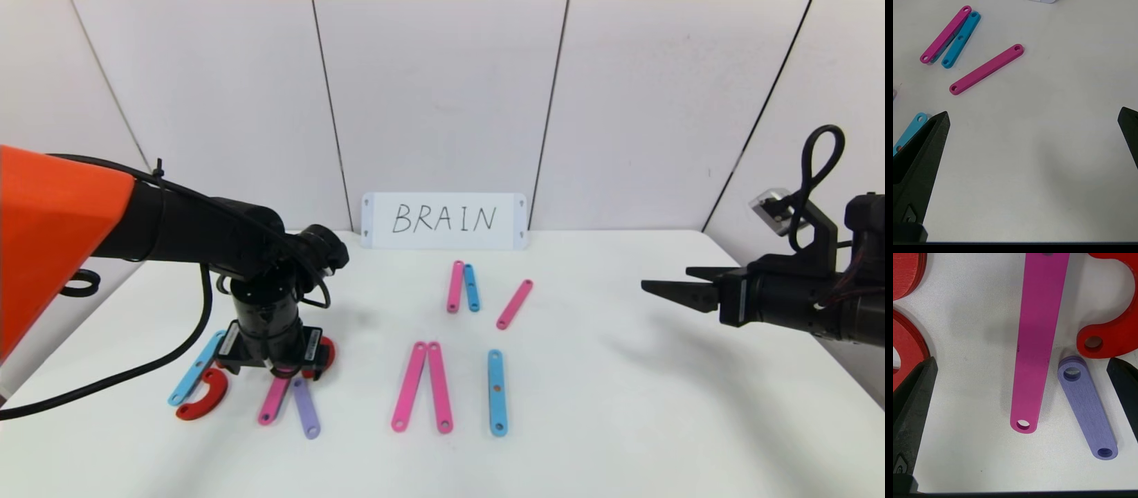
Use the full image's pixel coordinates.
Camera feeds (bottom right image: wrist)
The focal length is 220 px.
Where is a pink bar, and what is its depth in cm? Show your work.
Location: (1037, 341)
Edges: (1017, 340), (1052, 343)
Span in the image = √((1052 - 1017)² + (343 - 340)²) = 35 px
Real span ≈ 2.0 cm
Distance = focal length · real span / span in the image = 220 · 2.0 / 35 = 12.6 cm
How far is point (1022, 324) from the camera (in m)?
0.119
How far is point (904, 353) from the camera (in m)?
0.155
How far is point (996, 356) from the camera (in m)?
0.147
